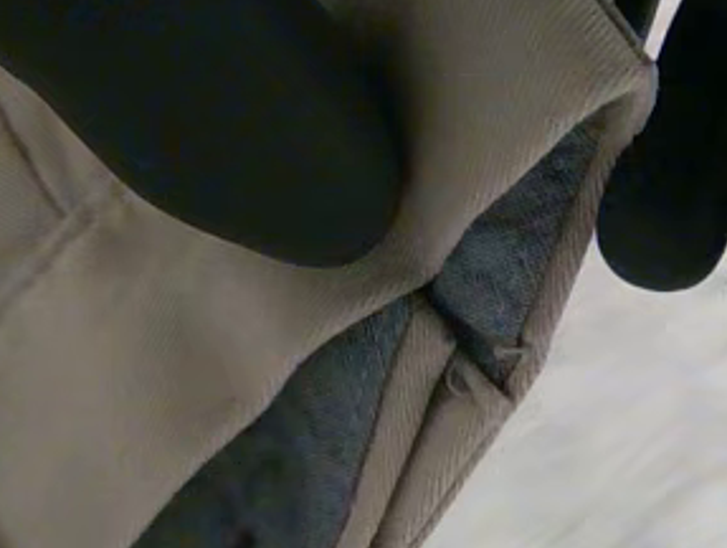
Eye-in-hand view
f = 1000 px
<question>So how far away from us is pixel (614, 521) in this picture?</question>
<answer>Maybe 0.575 meters.</answer>
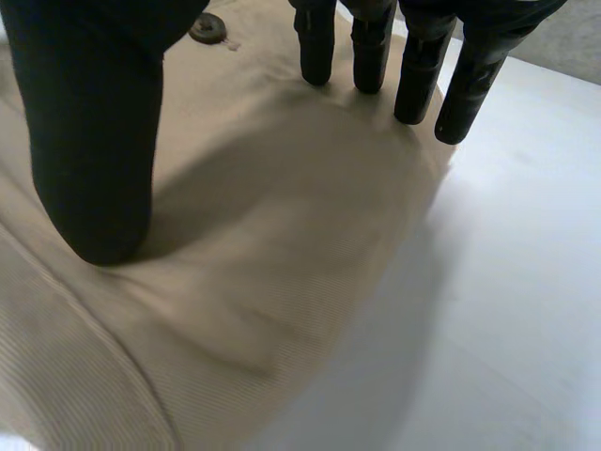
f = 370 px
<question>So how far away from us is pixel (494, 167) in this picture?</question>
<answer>Maybe 0.325 meters.</answer>
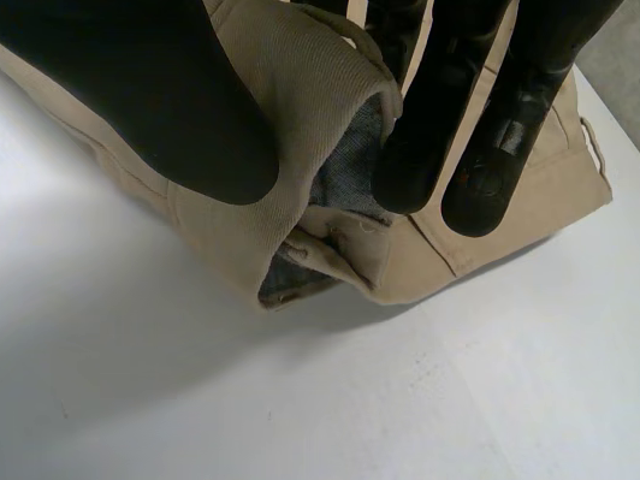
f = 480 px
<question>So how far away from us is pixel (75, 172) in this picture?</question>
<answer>Maybe 0.168 meters.</answer>
